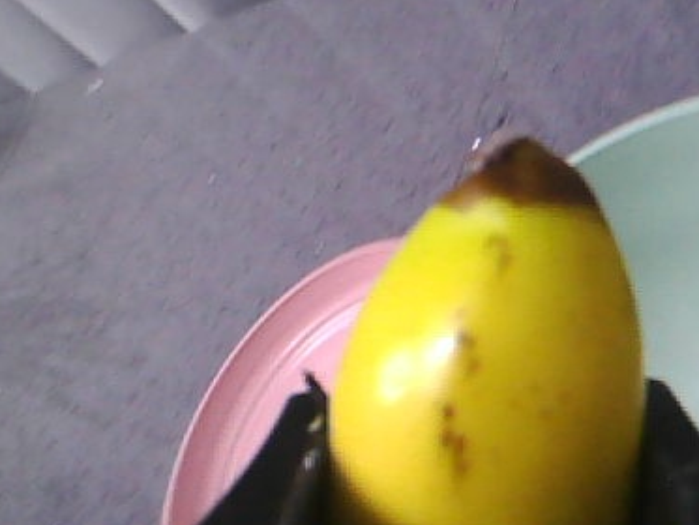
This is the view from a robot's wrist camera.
[INFO] measured depth of pixel [506, 501] (cm): 9
[INFO] farther target (pixel [59, 109], pixel [536, 387]): pixel [59, 109]
[INFO] pixel [107, 57] camera depth (cm): 98
